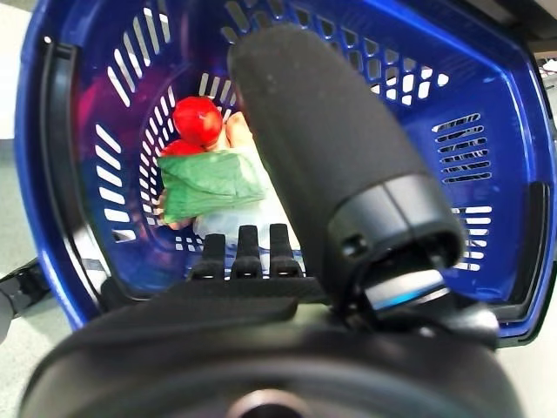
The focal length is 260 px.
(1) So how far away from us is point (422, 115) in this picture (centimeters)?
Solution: 37.7
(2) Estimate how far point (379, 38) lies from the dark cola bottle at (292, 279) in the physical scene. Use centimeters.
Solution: not in view
